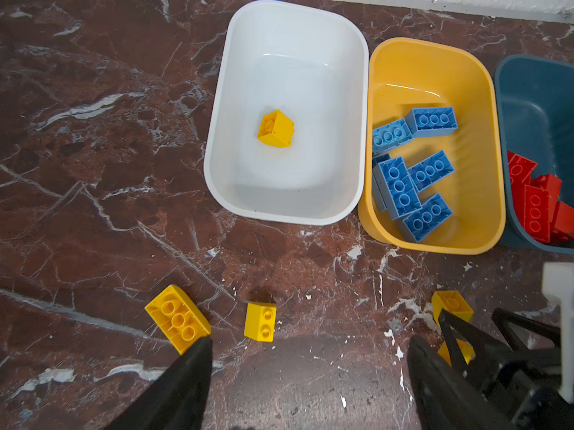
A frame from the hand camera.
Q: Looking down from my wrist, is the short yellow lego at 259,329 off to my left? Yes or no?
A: Yes.
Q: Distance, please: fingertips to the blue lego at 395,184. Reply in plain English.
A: Distance from the fingertips to the blue lego at 395,184: 0.235 m.
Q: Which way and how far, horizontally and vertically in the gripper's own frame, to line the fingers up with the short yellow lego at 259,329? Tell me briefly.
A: It's 0.050 m to the left and 0.124 m down.
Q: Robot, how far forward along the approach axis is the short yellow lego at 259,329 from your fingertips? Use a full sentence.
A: Ignoring sideways offset, the short yellow lego at 259,329 is ahead of the fingertips along the gripper's pointing direction by 0.113 m.
